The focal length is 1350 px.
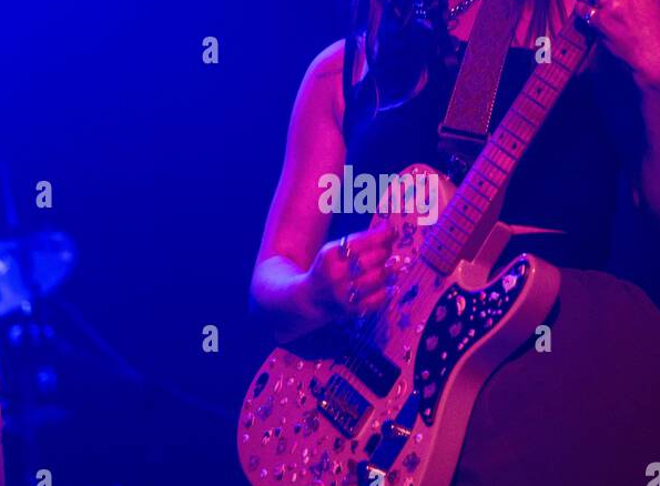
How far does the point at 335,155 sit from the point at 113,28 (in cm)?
60

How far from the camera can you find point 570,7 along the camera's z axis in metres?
2.84

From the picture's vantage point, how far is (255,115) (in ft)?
10.0

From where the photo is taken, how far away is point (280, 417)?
2850mm

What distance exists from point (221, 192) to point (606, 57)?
0.91 m

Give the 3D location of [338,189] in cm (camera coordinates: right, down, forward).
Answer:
(2, -12, 294)

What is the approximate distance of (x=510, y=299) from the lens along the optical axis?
2.52 m

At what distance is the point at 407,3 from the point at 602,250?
2.23ft

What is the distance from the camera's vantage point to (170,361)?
3051 millimetres

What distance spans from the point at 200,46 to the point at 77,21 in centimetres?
29

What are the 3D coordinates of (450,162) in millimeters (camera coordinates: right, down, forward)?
(248, -165, 2775)

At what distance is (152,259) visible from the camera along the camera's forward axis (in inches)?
121

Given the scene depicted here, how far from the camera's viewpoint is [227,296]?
305 cm

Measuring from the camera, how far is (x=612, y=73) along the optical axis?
2.75 metres

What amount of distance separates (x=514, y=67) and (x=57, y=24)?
1057 mm

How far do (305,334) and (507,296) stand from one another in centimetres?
52

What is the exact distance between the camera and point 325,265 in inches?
109

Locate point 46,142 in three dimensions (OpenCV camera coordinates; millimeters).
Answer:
(-640, -226, 3080)

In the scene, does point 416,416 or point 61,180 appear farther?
point 61,180
